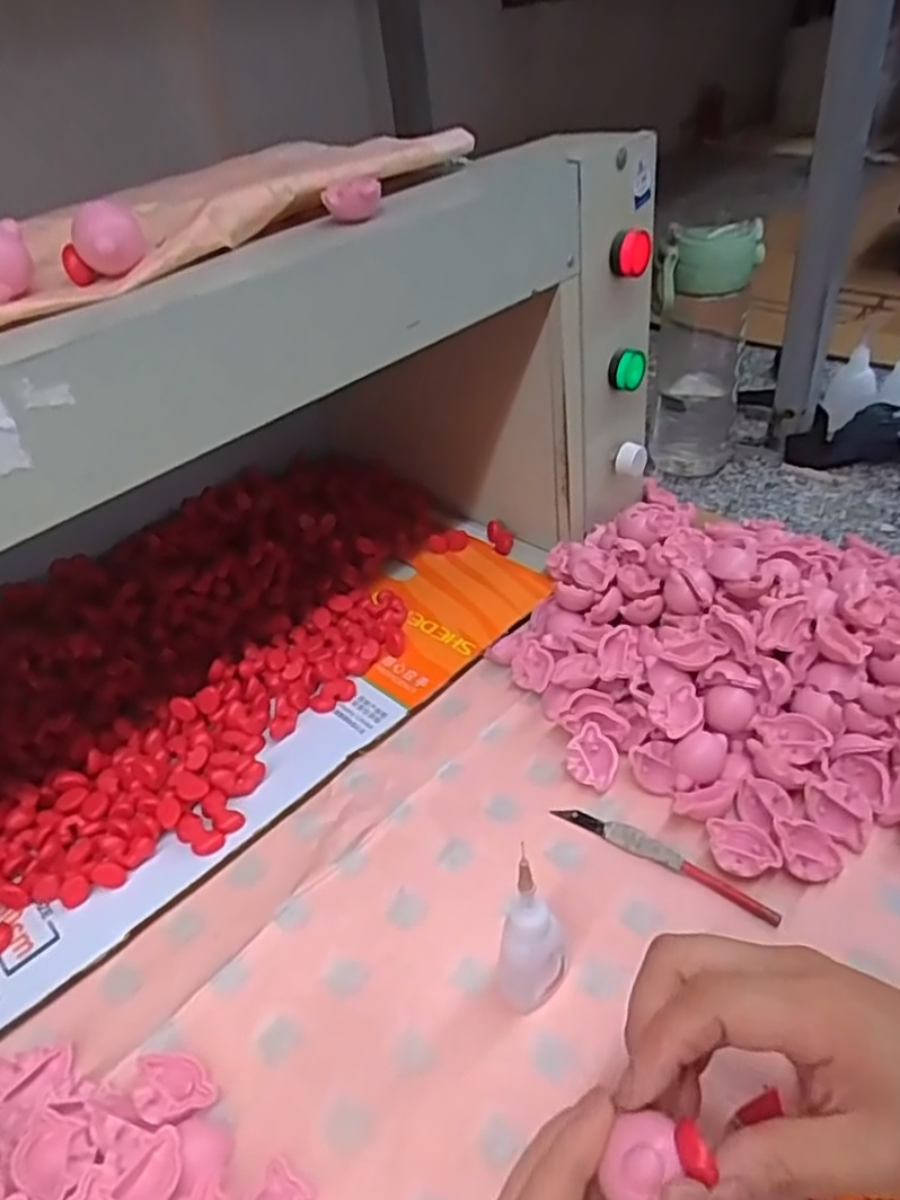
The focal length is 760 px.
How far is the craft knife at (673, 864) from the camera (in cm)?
39.6
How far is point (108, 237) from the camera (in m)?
0.32
